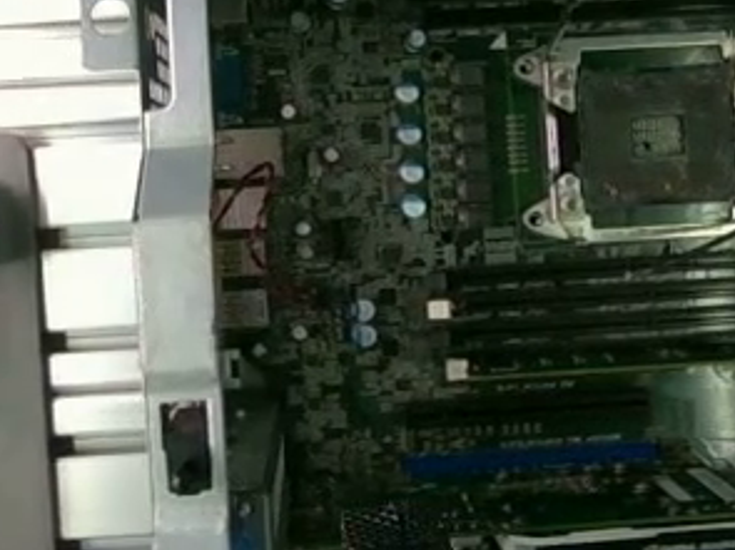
Q1. Depth estimate for the surface at (295,202), please. I need it in inches. A rough figure will do.
A1. Around 14 inches.

Q2. Depth estimate for the empty cpu socket seen at (641,135), please. I need it in inches. A rough figure will do.
A2. Roughly 14 inches from the viewpoint.

Q3. Where along the depth axis is the surface at (237,202), counting from the camera in inches? A rough figure will do.
A3. That's 13 inches.

Q4. Compute the depth of the surface at (225,43) in camera coordinates. I need it in inches. A rough figure will do.
A4. Roughly 14 inches.

Q5. distance from camera to the surface at (340,464) in inches? A rough figure will do.
A5. 14 inches or so.

